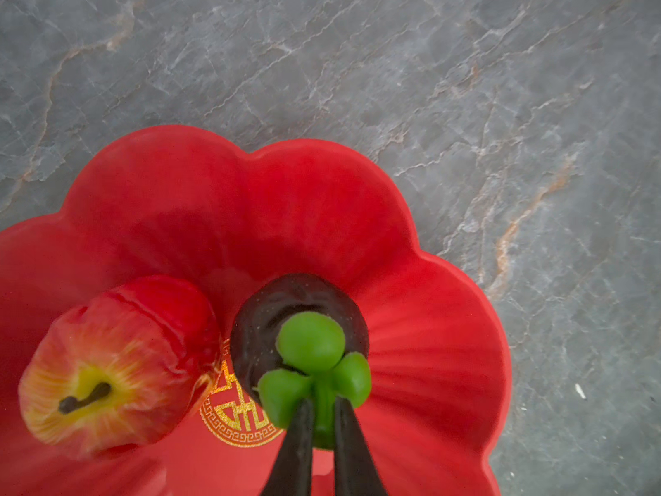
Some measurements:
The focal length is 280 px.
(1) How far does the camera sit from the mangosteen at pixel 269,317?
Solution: 0.103 m
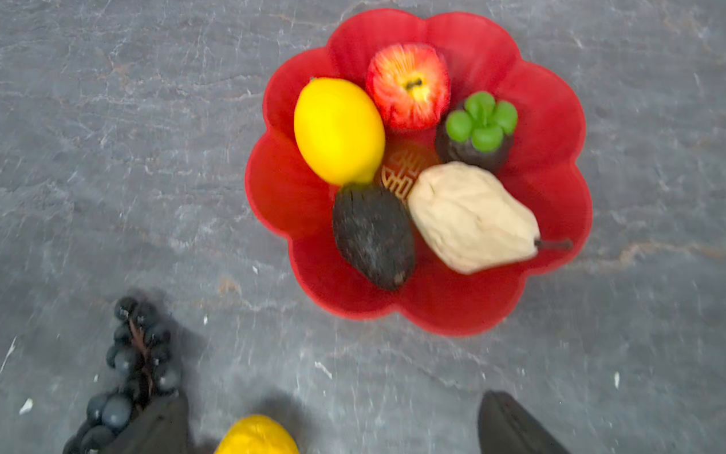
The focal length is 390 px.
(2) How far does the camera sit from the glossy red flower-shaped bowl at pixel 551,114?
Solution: 0.305 m
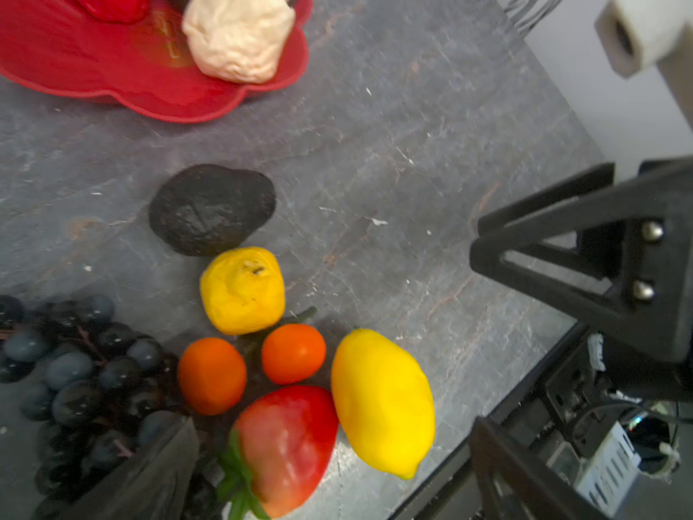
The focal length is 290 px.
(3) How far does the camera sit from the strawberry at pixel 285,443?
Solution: 0.156 m
